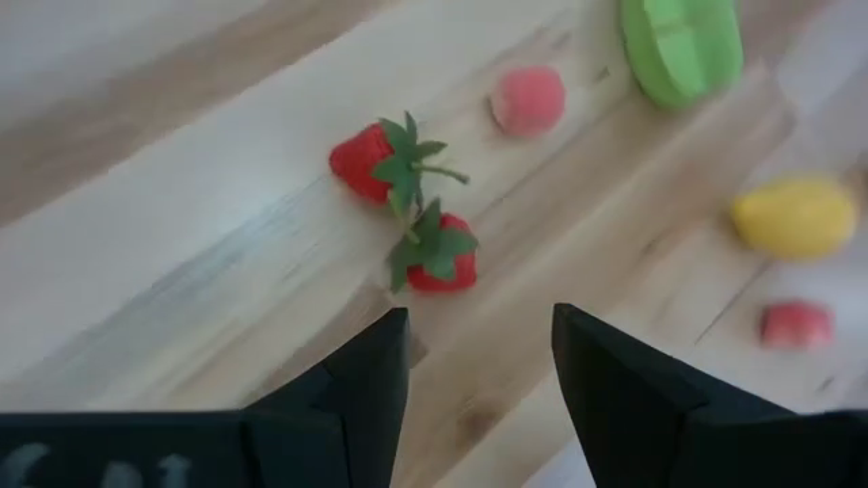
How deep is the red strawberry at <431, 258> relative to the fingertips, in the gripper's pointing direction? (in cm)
5.3

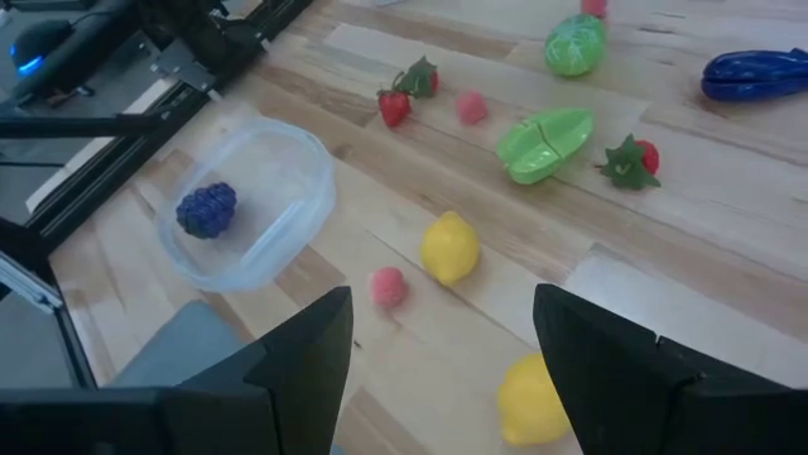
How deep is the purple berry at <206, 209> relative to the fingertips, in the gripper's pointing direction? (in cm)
28.5

